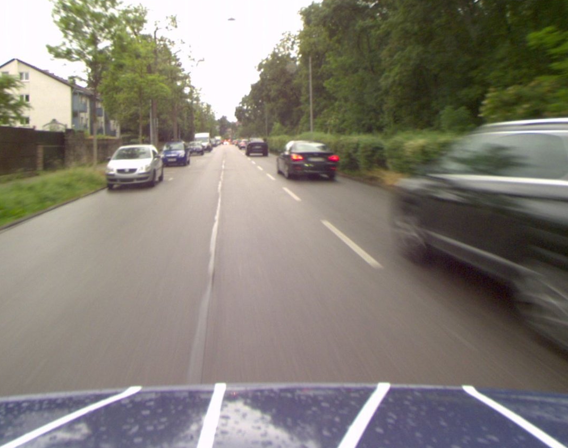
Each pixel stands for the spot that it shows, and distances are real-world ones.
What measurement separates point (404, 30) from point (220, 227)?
22.0 metres

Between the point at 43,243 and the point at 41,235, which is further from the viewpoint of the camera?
the point at 41,235

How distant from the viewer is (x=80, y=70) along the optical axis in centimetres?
1703

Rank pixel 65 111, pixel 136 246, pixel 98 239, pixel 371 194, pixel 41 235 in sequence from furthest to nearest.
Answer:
pixel 65 111
pixel 371 194
pixel 41 235
pixel 98 239
pixel 136 246

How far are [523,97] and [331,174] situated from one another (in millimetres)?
7930

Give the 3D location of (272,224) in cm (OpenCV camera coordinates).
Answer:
(-28, 0, 940)

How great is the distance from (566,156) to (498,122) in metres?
17.1

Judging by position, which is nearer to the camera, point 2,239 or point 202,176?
point 2,239

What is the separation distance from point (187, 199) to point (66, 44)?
9927 mm

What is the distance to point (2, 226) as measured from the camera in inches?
361

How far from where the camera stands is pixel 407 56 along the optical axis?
88.0 ft

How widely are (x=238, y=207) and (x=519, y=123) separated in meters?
11.8

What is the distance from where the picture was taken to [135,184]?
50.2 ft

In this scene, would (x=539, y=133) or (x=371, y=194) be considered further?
(x=539, y=133)

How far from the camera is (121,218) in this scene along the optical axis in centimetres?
1020

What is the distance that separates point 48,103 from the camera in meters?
55.3

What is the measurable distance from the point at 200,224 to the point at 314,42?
5137 centimetres

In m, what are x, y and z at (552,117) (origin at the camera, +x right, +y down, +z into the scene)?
(9.98, -4.12, 19.41)

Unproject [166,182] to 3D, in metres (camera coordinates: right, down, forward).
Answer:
(-4.67, -1.57, 18.46)

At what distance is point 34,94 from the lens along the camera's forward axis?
180ft

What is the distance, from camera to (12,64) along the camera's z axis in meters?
53.4

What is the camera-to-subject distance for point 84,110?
5623 cm

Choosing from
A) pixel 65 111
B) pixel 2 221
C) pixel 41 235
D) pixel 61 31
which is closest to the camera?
pixel 41 235
